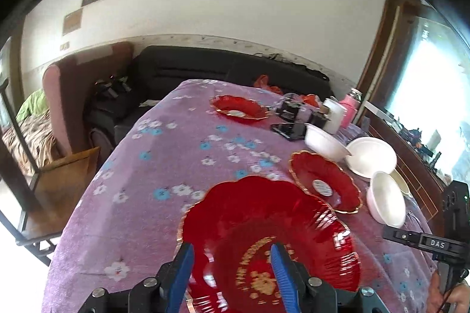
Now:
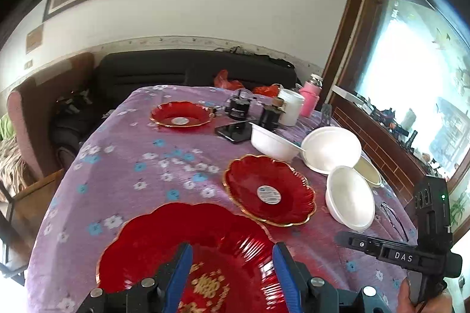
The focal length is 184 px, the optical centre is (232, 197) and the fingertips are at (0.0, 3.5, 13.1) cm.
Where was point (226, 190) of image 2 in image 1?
[292, 175]
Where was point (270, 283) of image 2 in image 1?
[344, 253]
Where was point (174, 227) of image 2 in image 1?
[254, 198]
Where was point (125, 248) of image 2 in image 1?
[210, 209]
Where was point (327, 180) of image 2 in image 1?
[370, 182]
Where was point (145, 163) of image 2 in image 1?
[211, 143]
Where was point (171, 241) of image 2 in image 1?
[247, 212]
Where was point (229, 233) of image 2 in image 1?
[300, 211]
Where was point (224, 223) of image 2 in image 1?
[298, 201]
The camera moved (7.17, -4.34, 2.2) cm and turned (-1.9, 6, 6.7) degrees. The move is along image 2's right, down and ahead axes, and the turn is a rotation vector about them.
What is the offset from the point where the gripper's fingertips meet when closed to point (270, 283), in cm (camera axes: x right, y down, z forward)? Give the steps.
Match in image 1: (344, 253)
Lens distortion: too large to triangulate
Depth by eye ≈ 19.3 cm
Right of the camera ≈ 4.3 cm
Down from the camera ≈ 9.9 cm
Offset = (right, down, depth) - fingertips = (4.3, 9.9, 19.3) - (0.0, 3.5, 13.1) = (4.3, 6.4, 6.2) cm
Would the fingertips close on that exact spot? no
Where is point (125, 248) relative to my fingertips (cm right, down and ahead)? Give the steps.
Match in image 1: (210, 209)
Lens distortion: too large to triangulate
Depth by eye ≈ 16.8 cm
Right of the camera ≈ -11.4 cm
Down from the camera ≈ 5.5 cm
Offset = (right, down, depth) - fingertips = (-11.4, 5.5, 16.8) - (0.0, 3.5, 13.1) = (-11.4, 2.0, 3.7) cm
Would the fingertips close on that exact spot? no
